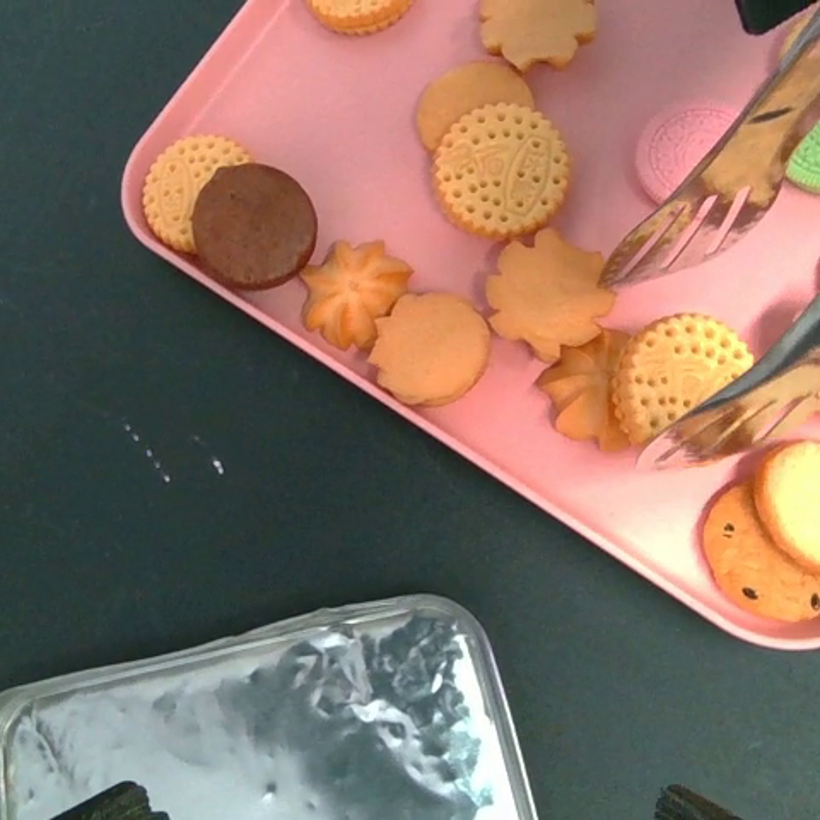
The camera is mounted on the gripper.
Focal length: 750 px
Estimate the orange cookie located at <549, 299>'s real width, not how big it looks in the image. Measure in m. about 0.038 m
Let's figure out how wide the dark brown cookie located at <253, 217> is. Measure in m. about 0.043 m
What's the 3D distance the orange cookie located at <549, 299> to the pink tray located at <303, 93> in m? about 0.137 m
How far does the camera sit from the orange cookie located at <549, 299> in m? about 0.246 m
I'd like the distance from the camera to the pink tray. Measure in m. about 0.297 m
